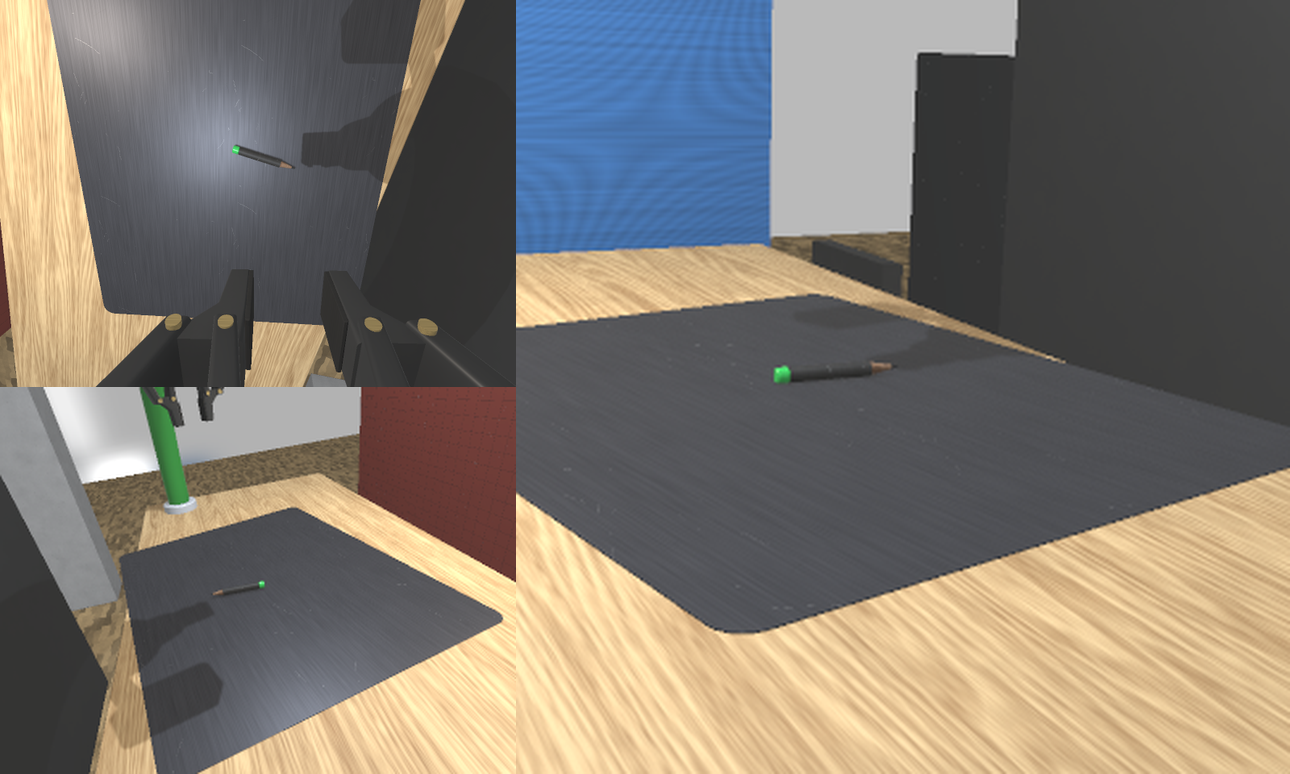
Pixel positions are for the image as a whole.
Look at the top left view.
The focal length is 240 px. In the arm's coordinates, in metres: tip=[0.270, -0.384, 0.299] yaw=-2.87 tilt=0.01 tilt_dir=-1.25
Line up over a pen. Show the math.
Pen: pixel (260, 157)
Going straight down, the gripper lands at: (271, 167)
Offset right in the image ≈ -0.016 m
Offset up in the image ≈ 0.016 m
Image right, in the arm's axes = (cos(yaw), sin(yaw)) = (cos(-2.87), sin(-2.87)) = (-0.963, -0.268)
Image up, in the arm's axes = (-sin(yaw), cos(yaw)) = (0.268, -0.963)
Move = offset right × image right + offset up × image up = -0.016 × (-0.963, -0.268) + 0.016 × (0.268, -0.963) = (0.020, -0.011) m
Target = tip + move = (0.270, -0.384) + (0.020, -0.011) = (0.290, -0.395) m
Length of the move = √(0.020² + (-0.011)²) = 0.023 m
Already lined up (within 0.02 m)? 0.023 ≥ 0.02, so no
